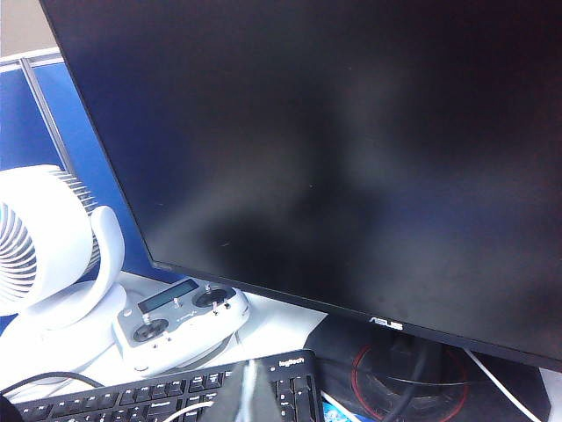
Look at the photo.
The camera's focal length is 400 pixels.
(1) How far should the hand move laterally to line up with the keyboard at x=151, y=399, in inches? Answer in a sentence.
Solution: The side-to-side move that centers the gripper on the keyboard is 5.9 inches to the left.
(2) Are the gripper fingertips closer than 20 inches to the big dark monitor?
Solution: yes
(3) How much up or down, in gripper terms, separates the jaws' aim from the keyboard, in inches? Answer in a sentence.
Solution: In the tool frame, the up-or-down offset from the tool line to the keyboard is 13.6 inches down.
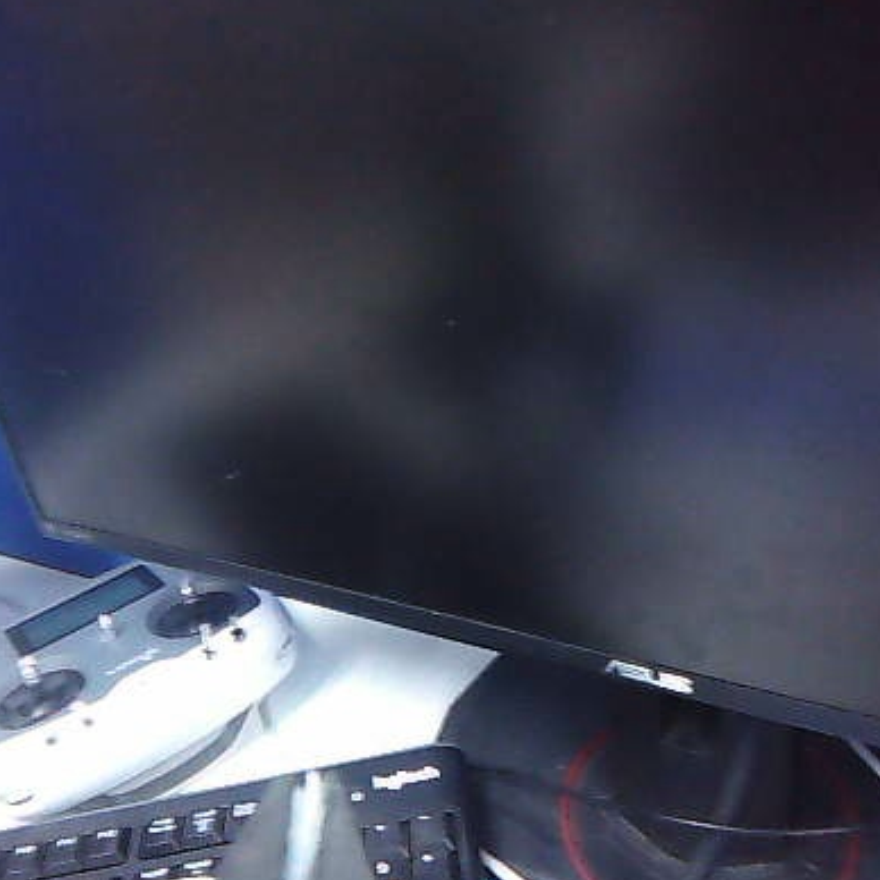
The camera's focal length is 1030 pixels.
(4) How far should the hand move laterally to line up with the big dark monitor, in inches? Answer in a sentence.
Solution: The side-to-side move that centers the gripper on the big dark monitor is 2.0 inches to the right.
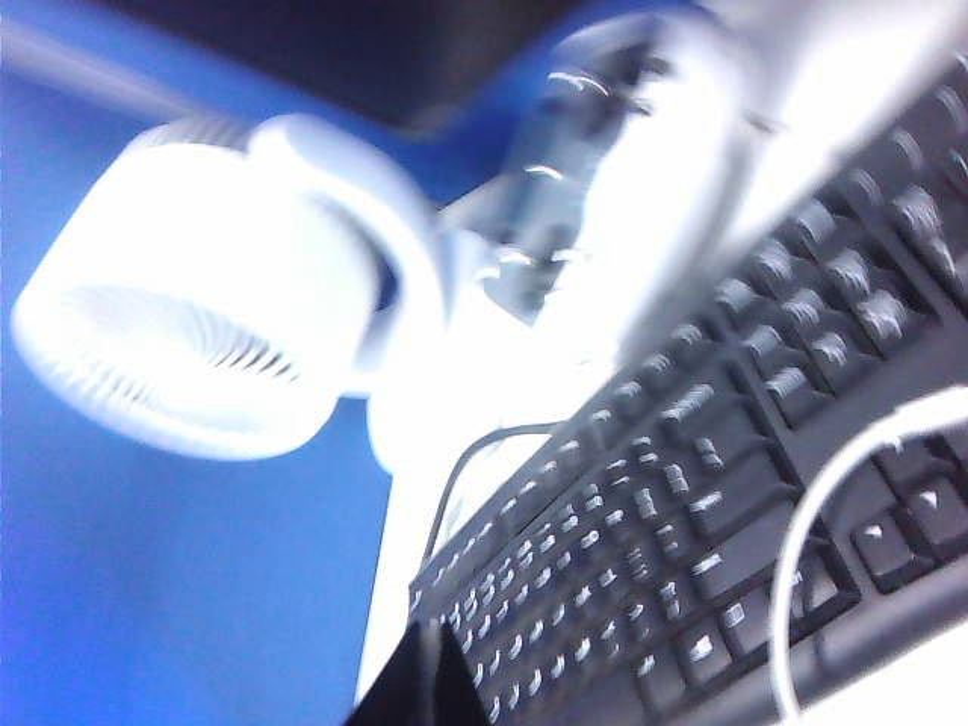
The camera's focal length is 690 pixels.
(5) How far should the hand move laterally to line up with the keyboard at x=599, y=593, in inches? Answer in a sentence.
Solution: The side-to-side move that centers the gripper on the keyboard is 2.0 inches to the right.
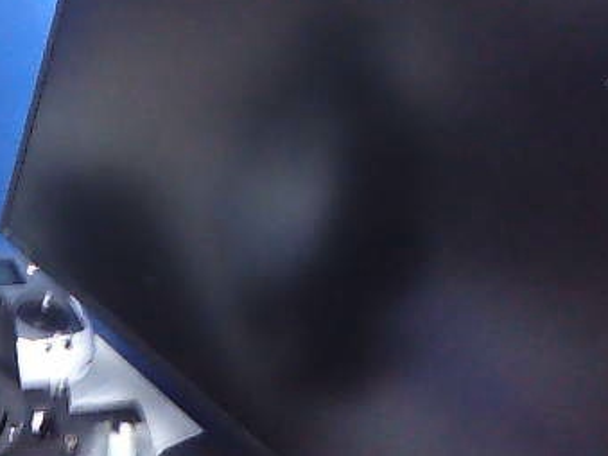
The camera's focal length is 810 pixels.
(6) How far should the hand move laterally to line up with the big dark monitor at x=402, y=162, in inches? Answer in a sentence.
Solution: The side-to-side move that centers the gripper on the big dark monitor at x=402, y=162 is 4.3 inches to the right.
